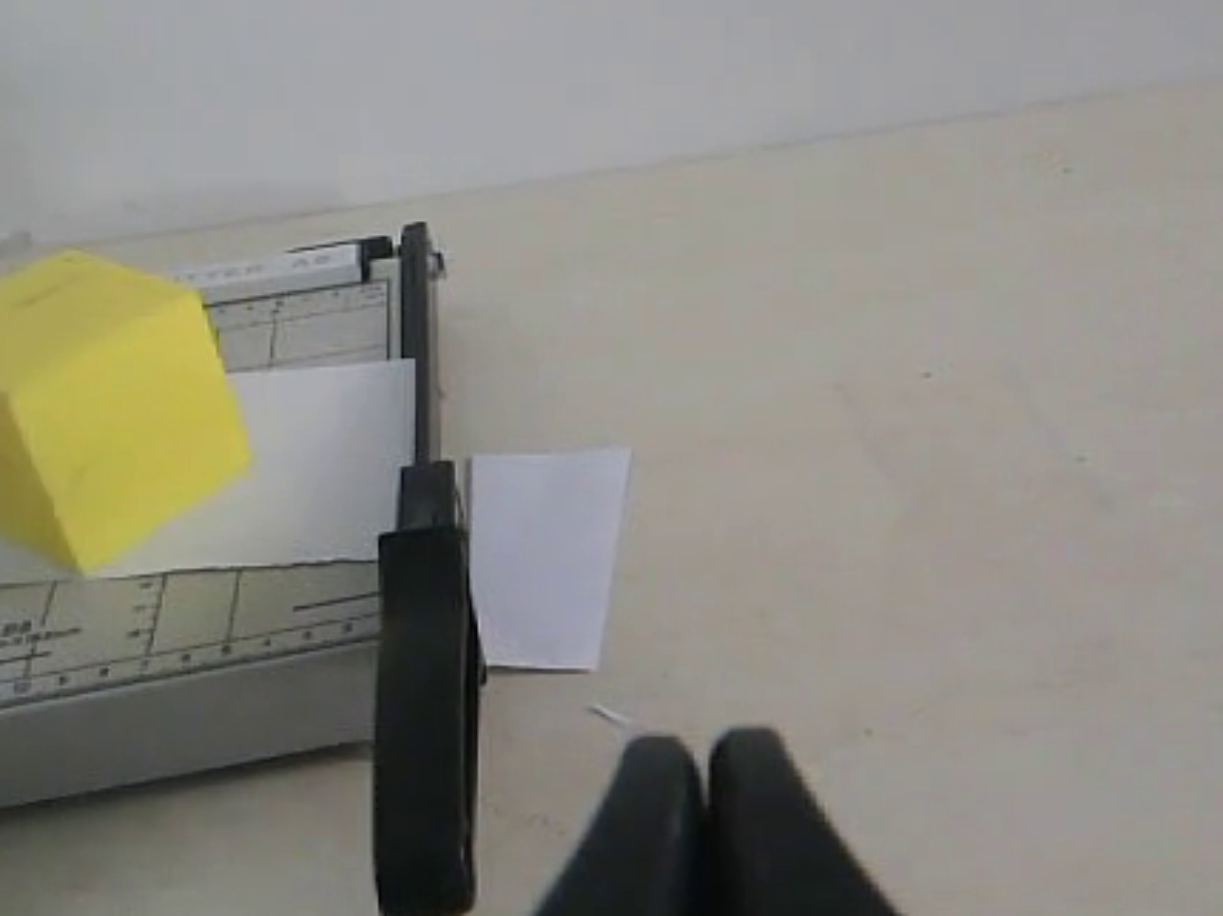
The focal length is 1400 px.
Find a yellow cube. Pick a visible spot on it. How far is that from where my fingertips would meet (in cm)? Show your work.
Where the fingertips would meet: pixel (717, 850), depth ≈ 12.0 cm
Yellow cube: pixel (72, 402), depth ≈ 37.4 cm
Forward = object depth - fingertip depth = 37.4 - 12.0 = 25.4 cm
Right of the fingertips ≈ -16.8 cm
Down from the fingertips ≈ -4.8 cm
Distance = √(forward² + right² + down²) = √(25.4² + (-16.8)² + (-4.8)²) = 30.8 cm
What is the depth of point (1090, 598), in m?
0.407
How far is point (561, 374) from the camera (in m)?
0.536
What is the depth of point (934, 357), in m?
0.523
